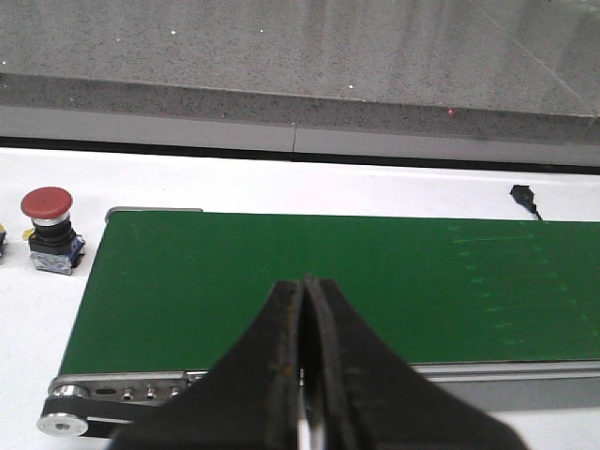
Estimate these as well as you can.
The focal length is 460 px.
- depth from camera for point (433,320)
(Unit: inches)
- It's about 13.6 inches away.
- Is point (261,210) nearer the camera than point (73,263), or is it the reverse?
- Point (73,263) is closest.
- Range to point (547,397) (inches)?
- Around 14.6 inches.
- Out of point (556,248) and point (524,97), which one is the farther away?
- Looks like point (524,97).
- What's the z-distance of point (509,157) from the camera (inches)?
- About 25.0 inches from the camera.
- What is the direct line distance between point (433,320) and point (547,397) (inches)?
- It's about 4.8 inches.
